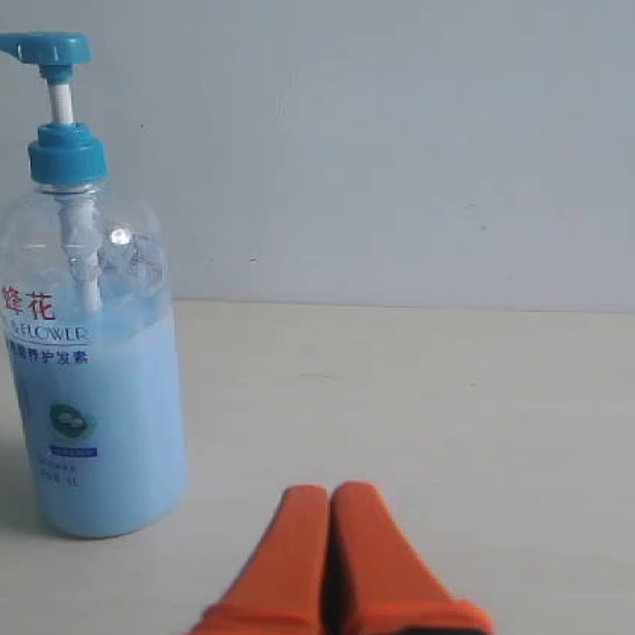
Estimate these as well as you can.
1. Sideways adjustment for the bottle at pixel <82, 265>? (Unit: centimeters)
11.3 centimeters left
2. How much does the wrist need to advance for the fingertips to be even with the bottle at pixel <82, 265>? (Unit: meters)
Roughly 0.250 meters
